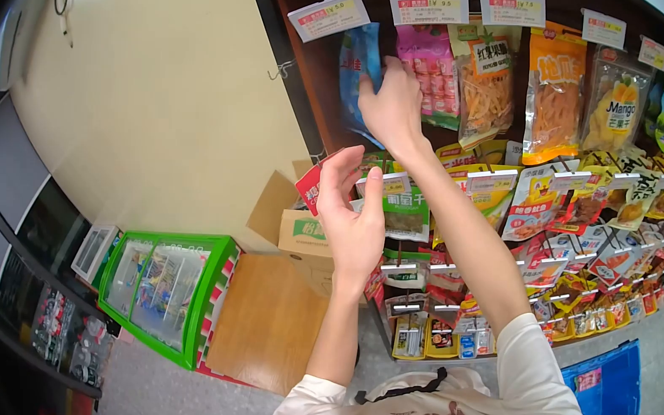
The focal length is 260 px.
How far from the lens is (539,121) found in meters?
0.293

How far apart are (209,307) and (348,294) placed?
3.170ft

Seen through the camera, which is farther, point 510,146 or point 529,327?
point 510,146

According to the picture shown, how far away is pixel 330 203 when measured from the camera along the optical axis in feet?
0.898

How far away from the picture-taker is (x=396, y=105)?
283mm

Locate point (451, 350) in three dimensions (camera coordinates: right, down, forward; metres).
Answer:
(0.600, 0.737, 1.077)

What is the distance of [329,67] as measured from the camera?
0.428 meters

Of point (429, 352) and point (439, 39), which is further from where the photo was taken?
point (429, 352)

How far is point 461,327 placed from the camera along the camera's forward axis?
1.009 m

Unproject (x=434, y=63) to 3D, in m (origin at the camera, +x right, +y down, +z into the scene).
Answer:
(0.141, -0.205, 0.305)

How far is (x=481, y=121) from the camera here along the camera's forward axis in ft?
1.105

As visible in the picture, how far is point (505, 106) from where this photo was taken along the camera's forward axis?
32.8cm

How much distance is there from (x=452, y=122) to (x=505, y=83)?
0.374 ft

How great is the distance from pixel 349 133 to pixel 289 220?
313 mm

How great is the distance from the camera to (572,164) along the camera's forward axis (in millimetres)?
327

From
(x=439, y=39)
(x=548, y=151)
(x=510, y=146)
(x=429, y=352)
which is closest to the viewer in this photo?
(x=439, y=39)

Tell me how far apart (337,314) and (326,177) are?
0.539ft

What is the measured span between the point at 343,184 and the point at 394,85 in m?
0.145

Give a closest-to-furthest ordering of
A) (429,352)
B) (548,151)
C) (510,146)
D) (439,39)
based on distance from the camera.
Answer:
(439,39) → (548,151) → (510,146) → (429,352)

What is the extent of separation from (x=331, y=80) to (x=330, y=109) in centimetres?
5.8

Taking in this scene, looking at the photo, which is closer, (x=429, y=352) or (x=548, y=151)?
(x=548, y=151)

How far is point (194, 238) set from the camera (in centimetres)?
127.2

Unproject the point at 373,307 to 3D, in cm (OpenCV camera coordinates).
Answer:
(12.1, 30.2, 73.7)
